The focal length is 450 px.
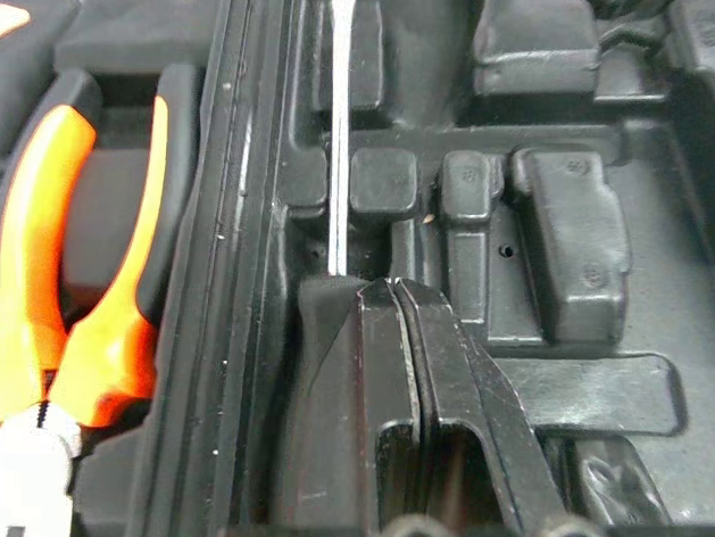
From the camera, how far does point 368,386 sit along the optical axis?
61 mm

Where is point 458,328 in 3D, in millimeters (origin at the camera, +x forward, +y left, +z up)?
(74, -17, -10)

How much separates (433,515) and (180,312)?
66 millimetres

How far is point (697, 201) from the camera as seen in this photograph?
121 mm

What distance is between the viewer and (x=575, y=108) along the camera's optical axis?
0.130 m

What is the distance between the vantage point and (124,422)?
0.099 metres

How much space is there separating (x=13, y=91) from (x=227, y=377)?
108 mm

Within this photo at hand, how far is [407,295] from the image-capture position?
0.086m

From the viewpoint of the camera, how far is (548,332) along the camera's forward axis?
0.103 m

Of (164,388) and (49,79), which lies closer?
(164,388)

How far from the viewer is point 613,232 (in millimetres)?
104

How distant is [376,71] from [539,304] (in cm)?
8.3

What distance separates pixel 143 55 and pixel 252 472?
0.406 ft

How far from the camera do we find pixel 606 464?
0.292 feet

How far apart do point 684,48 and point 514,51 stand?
47mm

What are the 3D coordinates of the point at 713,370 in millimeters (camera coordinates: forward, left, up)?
(106, -85, -24)

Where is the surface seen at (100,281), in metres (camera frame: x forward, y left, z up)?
(0.112, 0.065, -0.003)

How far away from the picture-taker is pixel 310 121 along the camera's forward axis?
129mm

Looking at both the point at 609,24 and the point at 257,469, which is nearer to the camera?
the point at 257,469

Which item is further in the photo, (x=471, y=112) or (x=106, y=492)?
(x=471, y=112)

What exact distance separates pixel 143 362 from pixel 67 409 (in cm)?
1.7
